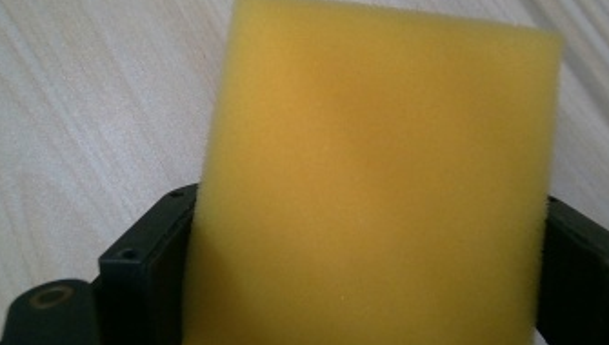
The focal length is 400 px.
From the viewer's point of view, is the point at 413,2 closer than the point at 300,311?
No

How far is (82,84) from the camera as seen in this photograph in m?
0.120

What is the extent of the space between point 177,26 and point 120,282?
0.282 feet

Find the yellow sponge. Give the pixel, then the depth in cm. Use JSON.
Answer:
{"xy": [377, 213], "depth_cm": 6.6}

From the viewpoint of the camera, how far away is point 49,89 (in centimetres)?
12.0

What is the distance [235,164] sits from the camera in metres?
0.069

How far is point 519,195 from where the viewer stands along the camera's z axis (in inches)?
2.62

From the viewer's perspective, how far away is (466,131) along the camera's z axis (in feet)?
0.218

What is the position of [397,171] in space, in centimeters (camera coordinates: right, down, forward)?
(1.6, 0.0, 6.6)

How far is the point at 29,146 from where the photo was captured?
118 millimetres

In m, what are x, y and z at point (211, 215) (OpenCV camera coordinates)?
(-0.016, 0.008, 0.070)

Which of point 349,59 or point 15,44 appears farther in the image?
point 15,44

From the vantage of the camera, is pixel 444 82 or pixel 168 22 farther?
pixel 168 22

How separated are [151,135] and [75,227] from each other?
3.4 cm

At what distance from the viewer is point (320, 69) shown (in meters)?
0.068

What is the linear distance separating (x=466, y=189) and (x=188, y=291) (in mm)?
52

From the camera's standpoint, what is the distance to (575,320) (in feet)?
0.211
